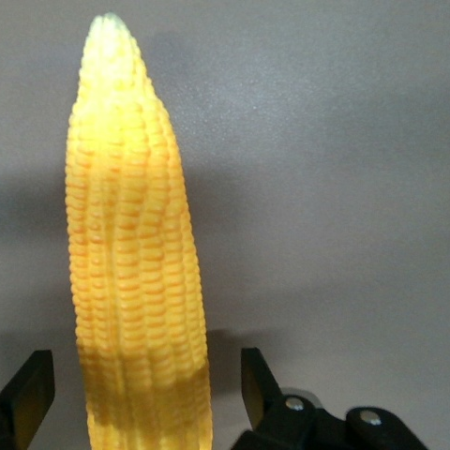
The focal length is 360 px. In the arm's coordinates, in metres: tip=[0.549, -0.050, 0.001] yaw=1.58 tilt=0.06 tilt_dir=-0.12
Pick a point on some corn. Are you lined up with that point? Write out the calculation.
Corn: at (142, 342)
Spot straight below the gripper: (148, 358)
Gap right in the picture ≈ 0.000 m
Gap up in the picture ≈ 0.025 m
Picture right, in the arm's axes = (cos(yaw), sin(yaw)) = (cos(1.58), sin(1.58)) = (-0.009, 1.000)
Picture up, in the arm's axes = (-sin(yaw), cos(yaw)) = (-1.000, -0.009)
Move = gap right · picture right + gap up · picture up = 0.000 · (-0.009, 1.000) + 0.025 · (-1.000, -0.009) = (-0.025, 0.000) m
New position = tip + move = (0.549, -0.050) + (-0.025, 0.000) = (0.524, -0.050) m
Distance to move = √((-0.025)² + 0.000²) = 0.025 m
Lined up (within 0.02 m)? 0.025 ≥ 0.02, so no
